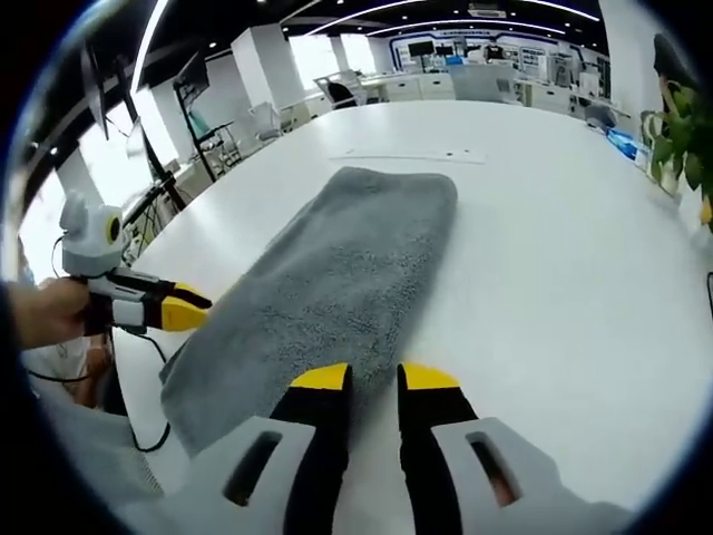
1. depth from camera for the spot at pixel (475, 272)
Use cm.
18.4 cm
2. Which is further off, the spot at pixel (261, 220) or the spot at pixel (359, 214)?
the spot at pixel (261, 220)
3. The spot at pixel (341, 376) or the spot at pixel (281, 210): which one is farther away from the camera?
the spot at pixel (281, 210)
4. Is the separation between the spot at pixel (323, 346) and the camera under 11 cm? Write 1 for yes and 0 for no.
0
